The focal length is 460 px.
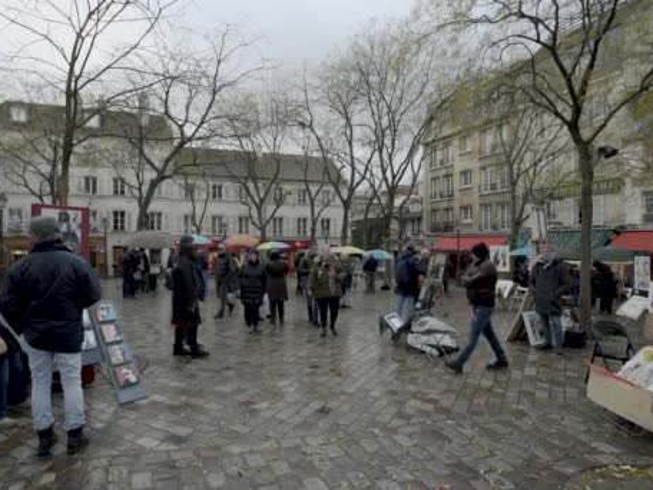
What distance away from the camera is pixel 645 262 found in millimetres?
13905

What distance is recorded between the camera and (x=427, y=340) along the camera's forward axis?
24.6ft

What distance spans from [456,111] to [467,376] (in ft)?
18.4

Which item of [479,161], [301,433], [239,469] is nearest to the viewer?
[239,469]

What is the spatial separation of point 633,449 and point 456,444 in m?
1.45

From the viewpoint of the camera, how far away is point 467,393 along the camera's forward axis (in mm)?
5446

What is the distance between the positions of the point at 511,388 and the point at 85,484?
4.69 meters

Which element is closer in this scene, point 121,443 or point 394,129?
point 121,443

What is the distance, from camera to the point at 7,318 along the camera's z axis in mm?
3394

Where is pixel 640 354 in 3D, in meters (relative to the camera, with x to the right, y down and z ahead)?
(3.08, 1.08, 4.81)

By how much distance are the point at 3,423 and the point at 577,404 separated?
5731 mm

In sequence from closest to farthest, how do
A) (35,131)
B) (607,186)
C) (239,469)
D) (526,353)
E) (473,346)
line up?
(239,469)
(473,346)
(526,353)
(35,131)
(607,186)

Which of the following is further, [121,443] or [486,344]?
[486,344]

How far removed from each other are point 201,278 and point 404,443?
4646 mm

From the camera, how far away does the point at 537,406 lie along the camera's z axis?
5069 mm

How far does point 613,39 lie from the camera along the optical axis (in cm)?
1052

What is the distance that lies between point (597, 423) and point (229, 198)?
136ft

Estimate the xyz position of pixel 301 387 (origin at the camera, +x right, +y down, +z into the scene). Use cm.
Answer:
(-31, 171, 546)

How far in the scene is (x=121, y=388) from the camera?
14.8ft

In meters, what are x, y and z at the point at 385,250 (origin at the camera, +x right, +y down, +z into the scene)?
(2.99, 0.26, 23.85)

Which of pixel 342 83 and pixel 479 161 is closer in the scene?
pixel 342 83

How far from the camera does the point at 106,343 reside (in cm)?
469

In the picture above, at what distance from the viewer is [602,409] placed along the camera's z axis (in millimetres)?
5014
